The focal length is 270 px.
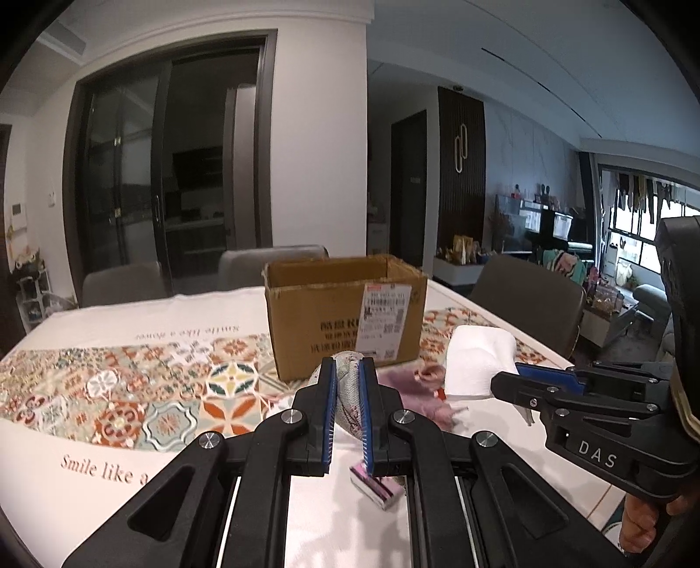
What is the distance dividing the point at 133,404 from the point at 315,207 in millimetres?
1416

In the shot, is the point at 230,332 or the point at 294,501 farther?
the point at 230,332

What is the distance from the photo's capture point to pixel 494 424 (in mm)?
288

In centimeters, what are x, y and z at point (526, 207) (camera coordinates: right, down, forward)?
(232.0, -116.1, 278.3)

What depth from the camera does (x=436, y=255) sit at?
2.678 meters

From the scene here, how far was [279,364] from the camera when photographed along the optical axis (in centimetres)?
36.6

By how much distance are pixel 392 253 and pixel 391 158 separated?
1.368 meters

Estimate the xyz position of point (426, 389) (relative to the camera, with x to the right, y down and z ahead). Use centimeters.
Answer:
(10.8, 12.5, 34.0)

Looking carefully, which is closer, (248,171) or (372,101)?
(248,171)

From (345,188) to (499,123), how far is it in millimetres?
2525

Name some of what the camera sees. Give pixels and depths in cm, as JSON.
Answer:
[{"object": "small pink-striped packet", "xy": [379, 487], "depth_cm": 19.9}]

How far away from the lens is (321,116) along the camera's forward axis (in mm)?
1319

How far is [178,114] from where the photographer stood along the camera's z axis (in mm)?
1950

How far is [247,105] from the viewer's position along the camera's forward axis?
1302 mm

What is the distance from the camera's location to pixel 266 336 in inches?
20.26

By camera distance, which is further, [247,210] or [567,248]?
[567,248]

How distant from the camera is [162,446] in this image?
0.238 metres

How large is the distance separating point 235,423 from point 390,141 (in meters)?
3.910
